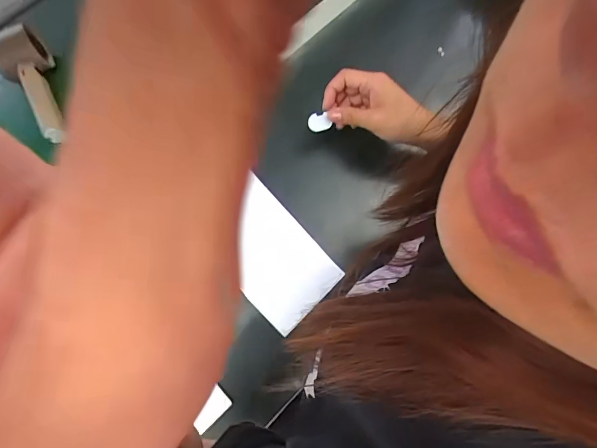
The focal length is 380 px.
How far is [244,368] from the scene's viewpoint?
41.5 cm

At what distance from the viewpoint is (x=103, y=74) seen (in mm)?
569

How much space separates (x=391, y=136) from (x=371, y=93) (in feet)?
0.172

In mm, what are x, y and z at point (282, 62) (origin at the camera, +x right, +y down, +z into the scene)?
(-26, -269, 631)

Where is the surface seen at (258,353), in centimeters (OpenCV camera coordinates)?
(-4.4, 14.3, 41.9)

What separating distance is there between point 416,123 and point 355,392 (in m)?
0.302

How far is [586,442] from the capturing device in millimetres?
121

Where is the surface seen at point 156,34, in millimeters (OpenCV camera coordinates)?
(-189, -252, 504)

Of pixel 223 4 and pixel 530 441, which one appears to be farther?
pixel 223 4

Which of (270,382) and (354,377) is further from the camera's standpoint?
(270,382)

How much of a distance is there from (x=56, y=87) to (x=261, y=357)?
46.9 cm

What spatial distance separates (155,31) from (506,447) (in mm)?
556

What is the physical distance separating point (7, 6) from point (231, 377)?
608 millimetres

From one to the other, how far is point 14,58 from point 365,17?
0.470 metres

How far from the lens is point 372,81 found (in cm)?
40.5

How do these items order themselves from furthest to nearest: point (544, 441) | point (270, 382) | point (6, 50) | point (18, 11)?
point (18, 11)
point (6, 50)
point (270, 382)
point (544, 441)

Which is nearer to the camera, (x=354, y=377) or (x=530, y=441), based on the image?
(x=530, y=441)

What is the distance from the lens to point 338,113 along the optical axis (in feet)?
1.431

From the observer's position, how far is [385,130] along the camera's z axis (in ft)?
1.372

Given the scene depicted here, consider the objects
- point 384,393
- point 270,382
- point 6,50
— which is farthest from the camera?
point 6,50

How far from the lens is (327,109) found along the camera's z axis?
44.4 centimetres

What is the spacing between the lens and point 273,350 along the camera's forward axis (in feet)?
1.381

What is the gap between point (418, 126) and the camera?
1.337ft
